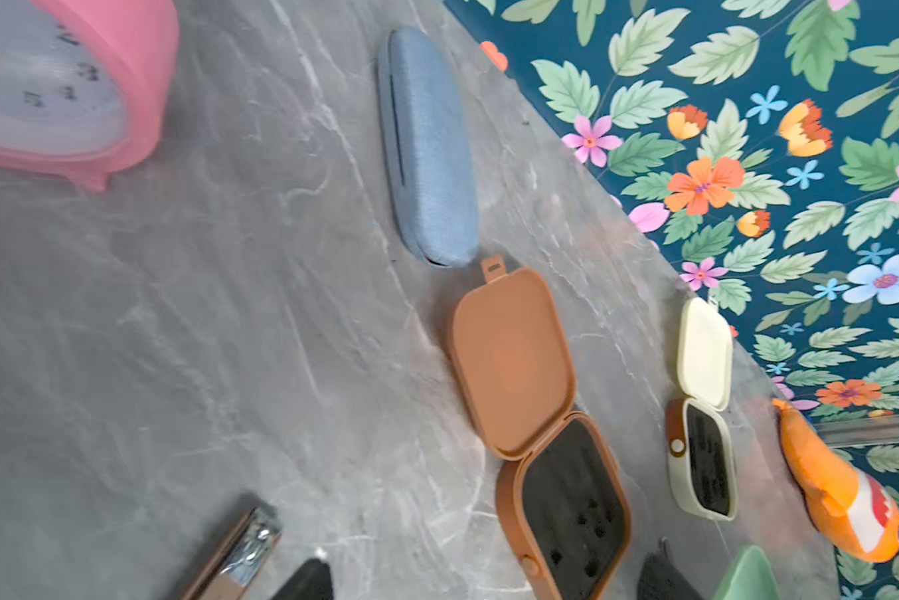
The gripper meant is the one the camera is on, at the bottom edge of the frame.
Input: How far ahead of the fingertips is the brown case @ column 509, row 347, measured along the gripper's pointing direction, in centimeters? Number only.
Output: 19.7
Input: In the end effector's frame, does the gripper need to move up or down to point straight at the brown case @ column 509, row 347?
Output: down
